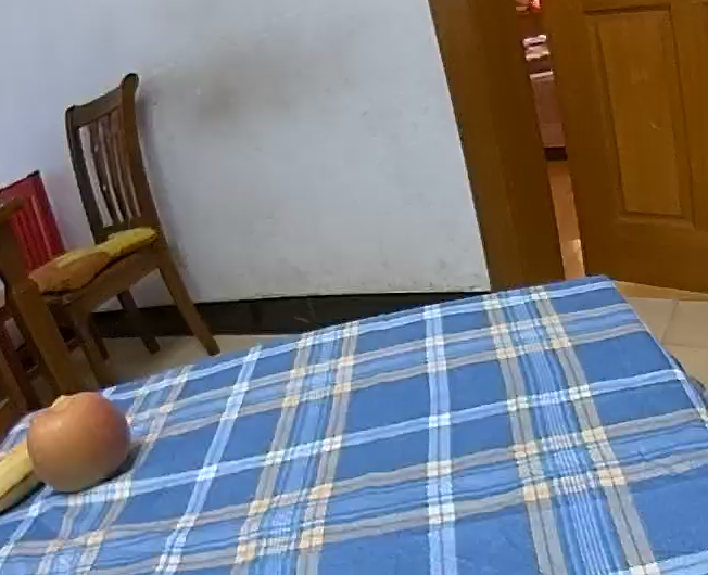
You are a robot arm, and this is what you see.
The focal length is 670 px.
1. Let me know the depth of the surface at [269, 559]. [inches] Leave out the unit.
12.4
2. Looking at this photo, what's the depth of the surface at [511, 2] in inches? Leave out the unit.
58.3
3. How far apart, point to point, are the surface at [272, 556] and the surface at [438, 545] in inches? Leave out the unit.
3.4
4. Measure the straight-line distance from the surface at [511, 2] to the surface at [419, 560]. [inches] Leave out the unit.
58.5
5. Please tell me the depth of the surface at [506, 349] as seen from the camera. [inches] Leave out the unit.
17.6
6. What is the depth value of the surface at [141, 257] in inches? Leave out the unit.
75.5
